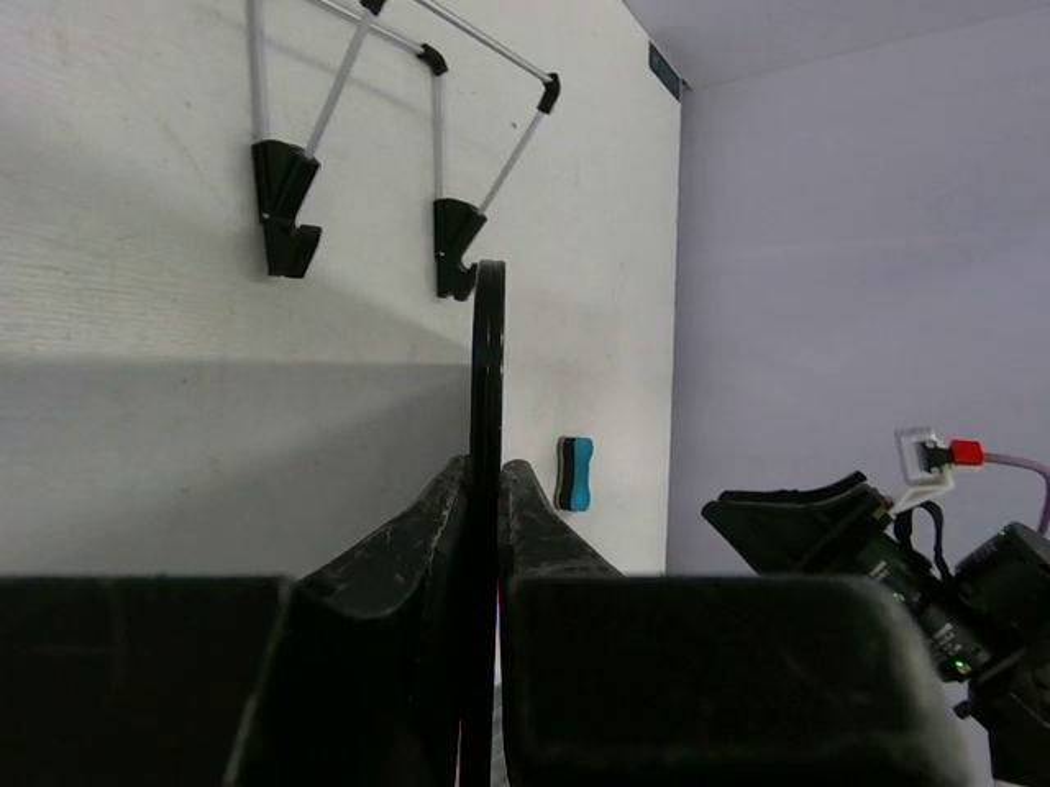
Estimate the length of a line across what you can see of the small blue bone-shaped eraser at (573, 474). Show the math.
True size ≈ 6.9 cm
Endpoints: (571, 510), (576, 438)
Size in the image = √((576 - 571)² + (510 - 438)²) = 72 px
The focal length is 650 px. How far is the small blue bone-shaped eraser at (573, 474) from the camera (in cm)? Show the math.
Distance = focal length · true size / size in the image = 650 · 6.9 / 72 = 62.3 cm
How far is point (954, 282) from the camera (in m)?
0.725
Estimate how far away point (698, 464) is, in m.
0.884
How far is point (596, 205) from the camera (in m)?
0.676
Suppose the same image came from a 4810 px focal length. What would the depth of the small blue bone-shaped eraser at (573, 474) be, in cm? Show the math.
Distance = focal length · true size / size in the image = 4810 · 6.9 / 72 = 461.0 cm
